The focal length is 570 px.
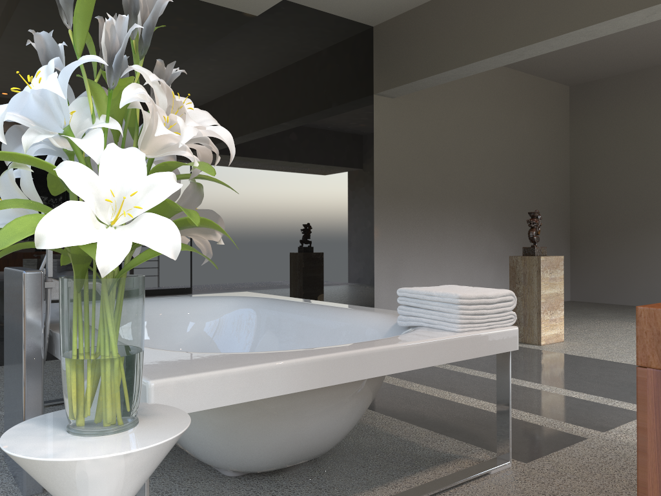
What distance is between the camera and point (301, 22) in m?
5.26

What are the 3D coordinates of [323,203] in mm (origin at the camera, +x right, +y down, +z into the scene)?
(-70, -363, 5397)

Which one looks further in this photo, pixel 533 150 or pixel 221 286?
pixel 533 150

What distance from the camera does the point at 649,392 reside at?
0.78 m

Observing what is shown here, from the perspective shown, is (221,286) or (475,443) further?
(221,286)

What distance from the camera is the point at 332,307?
8.76ft

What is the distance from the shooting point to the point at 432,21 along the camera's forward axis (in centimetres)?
516

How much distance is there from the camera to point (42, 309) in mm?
1843

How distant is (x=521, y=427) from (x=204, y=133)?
207cm

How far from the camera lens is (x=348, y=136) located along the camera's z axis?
5.59 m

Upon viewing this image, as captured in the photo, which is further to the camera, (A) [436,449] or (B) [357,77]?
(B) [357,77]

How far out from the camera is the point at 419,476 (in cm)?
196

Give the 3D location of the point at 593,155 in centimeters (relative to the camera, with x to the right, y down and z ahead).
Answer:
(356, -117, 774)

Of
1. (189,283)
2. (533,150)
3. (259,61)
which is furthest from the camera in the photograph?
(533,150)

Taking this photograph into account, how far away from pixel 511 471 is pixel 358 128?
4.15 metres

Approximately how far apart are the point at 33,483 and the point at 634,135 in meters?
7.61

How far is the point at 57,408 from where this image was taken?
2.79 meters

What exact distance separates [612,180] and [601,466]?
6349 millimetres

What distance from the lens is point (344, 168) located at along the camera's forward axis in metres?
5.55

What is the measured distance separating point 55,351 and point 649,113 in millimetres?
7463

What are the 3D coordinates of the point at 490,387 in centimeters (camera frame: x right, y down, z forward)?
(88, 80, 317)

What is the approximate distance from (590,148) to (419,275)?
3.44 m

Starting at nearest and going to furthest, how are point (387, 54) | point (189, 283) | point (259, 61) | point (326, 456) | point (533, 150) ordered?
point (326, 456), point (189, 283), point (259, 61), point (387, 54), point (533, 150)
